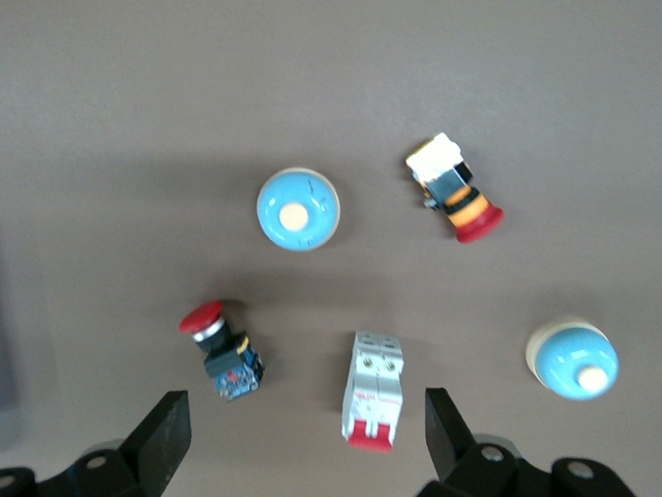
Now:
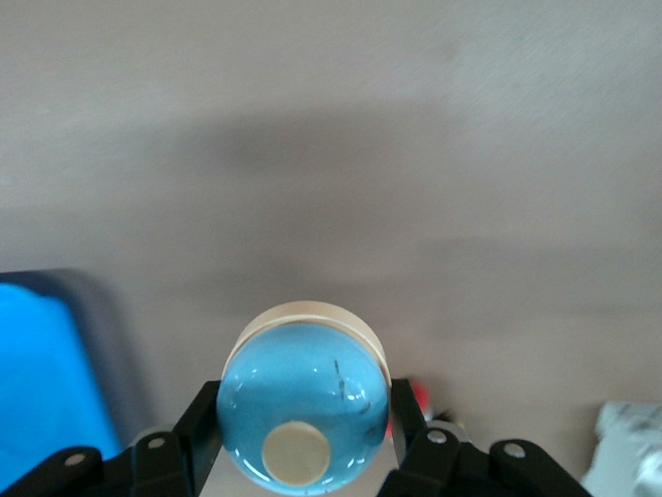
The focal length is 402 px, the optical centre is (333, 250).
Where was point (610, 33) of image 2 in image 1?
[354, 62]
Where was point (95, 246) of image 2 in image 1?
out of view
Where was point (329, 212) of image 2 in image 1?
[168, 158]
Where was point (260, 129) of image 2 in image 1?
[122, 89]
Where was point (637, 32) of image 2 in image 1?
[369, 65]
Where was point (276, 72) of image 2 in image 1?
[137, 50]
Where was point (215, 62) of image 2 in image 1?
[93, 34]
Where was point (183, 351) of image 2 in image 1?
[43, 261]
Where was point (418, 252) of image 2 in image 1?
[230, 196]
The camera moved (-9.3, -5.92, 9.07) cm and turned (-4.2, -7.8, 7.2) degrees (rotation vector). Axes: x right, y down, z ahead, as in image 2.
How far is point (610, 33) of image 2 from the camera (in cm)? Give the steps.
Match in image 1: (354, 62)
Lens distortion: small
Corrected for the turn = (354, 62) rotated by (4.2, 7.8, -7.2) degrees = (384, 17)
Shift in x = 384 - 610 = -226 px
Pixels from centre = 384 - 333 = 51 px
Depth = (focal length * move right - pixels from centre * move ahead) / shift = (402 * (-9.3) - 51 * 9.07) / (-226) = (-3738.6 - 462.57) / (-226) = -4201.17 / (-226) = 18.6 cm
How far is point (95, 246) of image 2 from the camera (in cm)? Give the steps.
Match in image 1: out of view, so can't triangulate
Depth ≈ 26.1 cm
